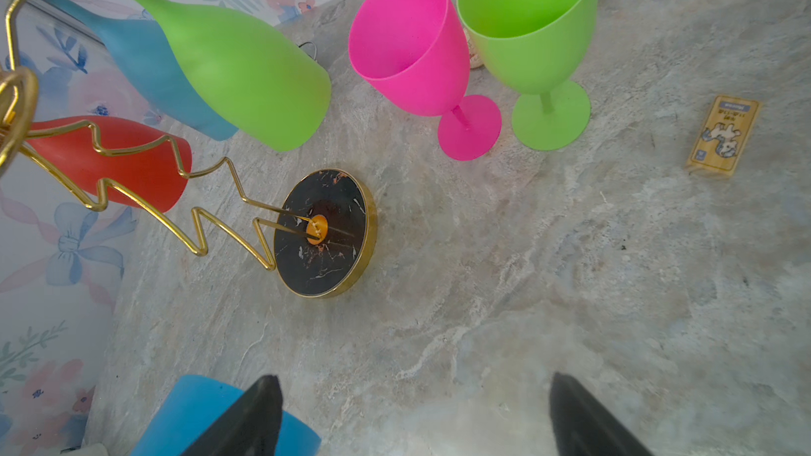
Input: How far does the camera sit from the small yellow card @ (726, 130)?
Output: 25.9cm
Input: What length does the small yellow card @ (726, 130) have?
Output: 5.8cm
